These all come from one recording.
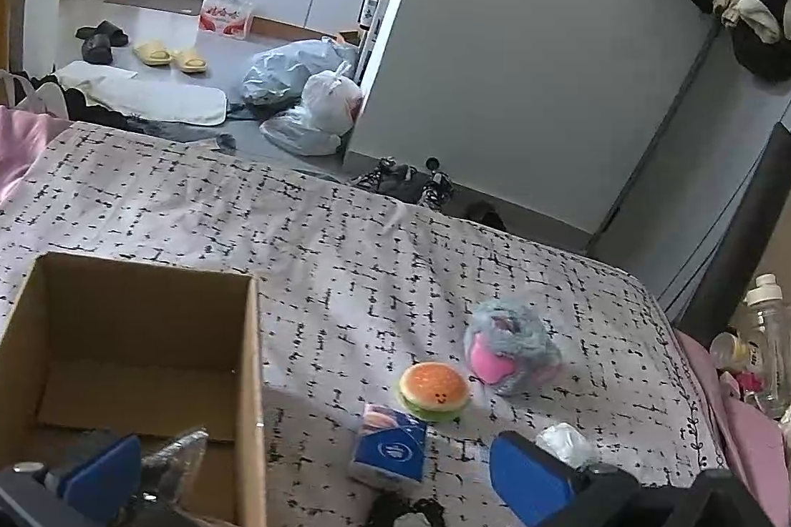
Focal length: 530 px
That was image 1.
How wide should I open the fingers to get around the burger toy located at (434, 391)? ~2.2 inches.
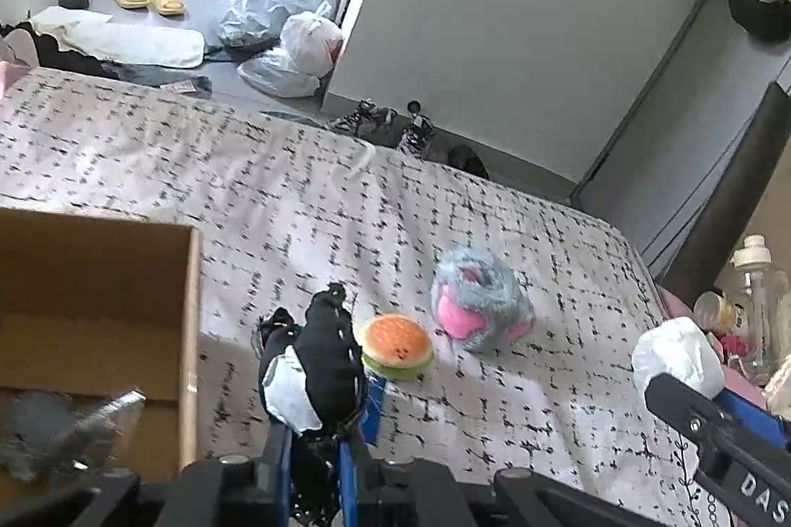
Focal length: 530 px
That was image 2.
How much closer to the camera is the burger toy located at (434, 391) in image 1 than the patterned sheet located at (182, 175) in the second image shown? 3.5 inches.
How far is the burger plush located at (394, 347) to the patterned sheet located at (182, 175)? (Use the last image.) ~10.7 inches.
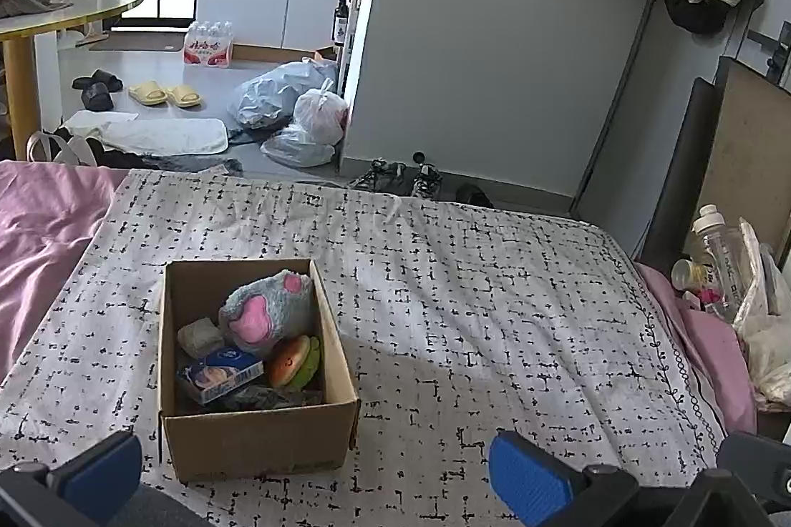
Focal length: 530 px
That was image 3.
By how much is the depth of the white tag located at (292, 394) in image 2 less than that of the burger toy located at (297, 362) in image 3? 14.2 inches.
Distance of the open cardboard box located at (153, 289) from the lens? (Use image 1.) ~13.8 inches.
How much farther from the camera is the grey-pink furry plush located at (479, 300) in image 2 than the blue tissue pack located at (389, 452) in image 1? 2.6 inches.
